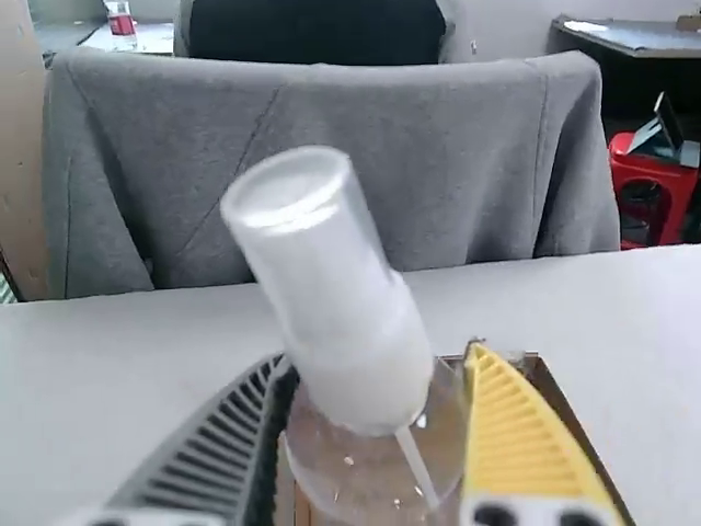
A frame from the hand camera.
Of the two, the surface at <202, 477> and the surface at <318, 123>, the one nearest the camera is the surface at <202, 477>.
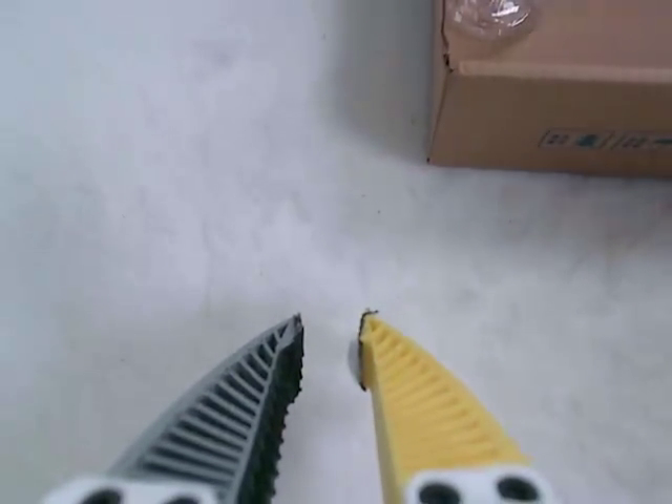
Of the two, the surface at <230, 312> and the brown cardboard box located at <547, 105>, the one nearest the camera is the brown cardboard box located at <547, 105>.
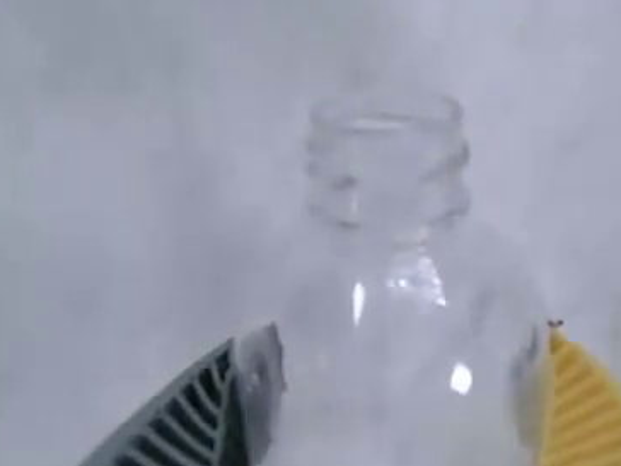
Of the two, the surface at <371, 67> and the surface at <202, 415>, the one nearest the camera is the surface at <202, 415>.
